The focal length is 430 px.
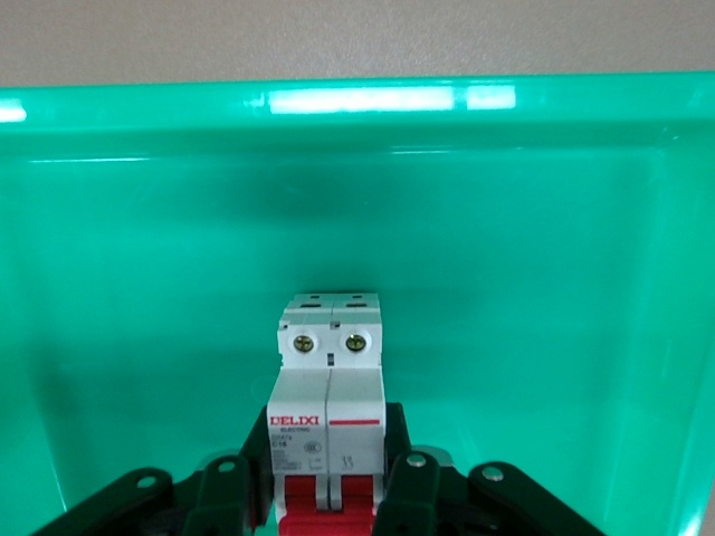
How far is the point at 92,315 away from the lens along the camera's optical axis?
19.3 centimetres

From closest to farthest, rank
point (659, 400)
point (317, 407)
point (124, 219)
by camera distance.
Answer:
point (317, 407), point (124, 219), point (659, 400)

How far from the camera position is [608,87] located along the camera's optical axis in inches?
5.78

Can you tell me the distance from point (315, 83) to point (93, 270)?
12.6cm

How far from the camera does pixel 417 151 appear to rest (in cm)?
17.1

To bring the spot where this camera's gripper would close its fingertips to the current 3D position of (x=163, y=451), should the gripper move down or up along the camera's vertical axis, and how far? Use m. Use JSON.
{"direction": "down", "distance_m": 0.032}

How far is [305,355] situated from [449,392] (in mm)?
87

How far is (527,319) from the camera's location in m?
0.194

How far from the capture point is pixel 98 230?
18.1 cm

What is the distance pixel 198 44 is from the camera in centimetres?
16.1

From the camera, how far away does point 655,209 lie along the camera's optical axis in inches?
7.01

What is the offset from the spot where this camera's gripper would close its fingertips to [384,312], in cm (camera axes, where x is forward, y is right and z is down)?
(2.9, 2.2, -4.1)

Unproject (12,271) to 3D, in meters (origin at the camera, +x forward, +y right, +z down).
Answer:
(0.186, -0.151, 0.001)

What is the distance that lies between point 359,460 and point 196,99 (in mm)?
131

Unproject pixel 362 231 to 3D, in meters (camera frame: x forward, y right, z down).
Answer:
(0.181, 0.001, -0.016)

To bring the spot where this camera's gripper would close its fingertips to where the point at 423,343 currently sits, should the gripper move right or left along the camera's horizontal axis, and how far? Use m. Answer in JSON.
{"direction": "right", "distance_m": 0.040}

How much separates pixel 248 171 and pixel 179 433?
5.28 inches

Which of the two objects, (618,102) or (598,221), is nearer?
(618,102)

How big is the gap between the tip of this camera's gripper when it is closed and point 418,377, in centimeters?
5.5

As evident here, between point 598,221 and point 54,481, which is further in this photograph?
point 54,481

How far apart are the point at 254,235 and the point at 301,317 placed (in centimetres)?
4.8

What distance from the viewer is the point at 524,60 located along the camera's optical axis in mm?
163

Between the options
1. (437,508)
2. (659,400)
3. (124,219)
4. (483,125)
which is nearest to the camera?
(437,508)

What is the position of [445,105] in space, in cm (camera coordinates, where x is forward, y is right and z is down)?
(14.9, 2.9, -5.7)

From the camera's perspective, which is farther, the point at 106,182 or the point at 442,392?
the point at 442,392

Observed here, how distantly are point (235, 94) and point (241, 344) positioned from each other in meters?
0.107

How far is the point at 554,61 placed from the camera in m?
0.164
